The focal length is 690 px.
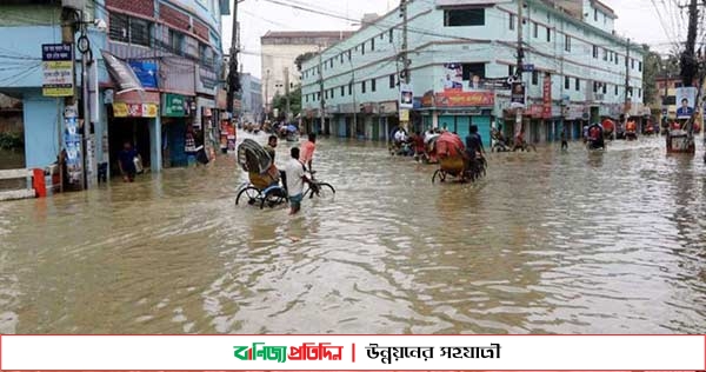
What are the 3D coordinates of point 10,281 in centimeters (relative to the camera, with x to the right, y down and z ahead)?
(-393, 110, 795)

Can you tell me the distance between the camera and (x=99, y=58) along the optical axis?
65.2 ft

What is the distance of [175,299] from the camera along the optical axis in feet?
23.0

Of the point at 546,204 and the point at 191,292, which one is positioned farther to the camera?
the point at 546,204

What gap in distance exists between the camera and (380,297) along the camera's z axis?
6969 mm

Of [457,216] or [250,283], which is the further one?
[457,216]

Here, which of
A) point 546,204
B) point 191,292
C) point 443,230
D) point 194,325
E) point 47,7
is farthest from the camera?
point 47,7

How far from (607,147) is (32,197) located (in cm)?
3129

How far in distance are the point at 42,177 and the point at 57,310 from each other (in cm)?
1076

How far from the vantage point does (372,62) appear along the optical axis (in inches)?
2169

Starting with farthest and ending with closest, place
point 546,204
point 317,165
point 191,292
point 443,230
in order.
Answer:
point 317,165 > point 546,204 > point 443,230 > point 191,292

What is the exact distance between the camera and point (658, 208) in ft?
43.7

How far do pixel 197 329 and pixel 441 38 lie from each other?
38210 mm

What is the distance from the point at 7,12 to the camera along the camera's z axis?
1930 cm

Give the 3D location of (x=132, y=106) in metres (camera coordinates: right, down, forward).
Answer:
(-6.78, -2.44, 21.31)

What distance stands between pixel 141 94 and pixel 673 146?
2397 centimetres

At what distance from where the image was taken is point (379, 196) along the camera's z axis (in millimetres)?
15969

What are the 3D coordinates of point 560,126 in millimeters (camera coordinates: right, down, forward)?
(16520, -4727, 55188)

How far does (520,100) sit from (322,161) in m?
14.0

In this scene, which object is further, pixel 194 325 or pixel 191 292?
pixel 191 292

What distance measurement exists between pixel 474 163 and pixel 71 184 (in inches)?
415

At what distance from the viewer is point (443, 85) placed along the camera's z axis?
4294cm

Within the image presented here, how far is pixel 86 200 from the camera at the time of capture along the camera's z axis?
15.6 m
